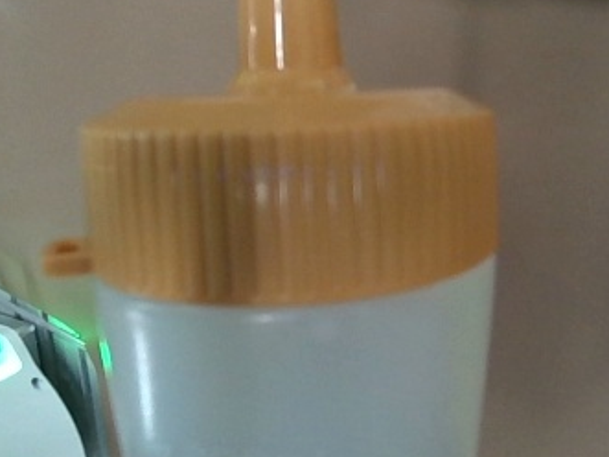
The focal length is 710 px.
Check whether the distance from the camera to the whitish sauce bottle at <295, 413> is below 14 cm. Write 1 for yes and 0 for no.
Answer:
1
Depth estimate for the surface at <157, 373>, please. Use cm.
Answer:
8.8
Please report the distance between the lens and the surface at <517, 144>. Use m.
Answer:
0.279
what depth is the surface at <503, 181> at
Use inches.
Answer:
11.4
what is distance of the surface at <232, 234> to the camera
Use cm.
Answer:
8.0
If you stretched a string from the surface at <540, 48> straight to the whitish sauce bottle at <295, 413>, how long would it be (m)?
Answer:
0.213
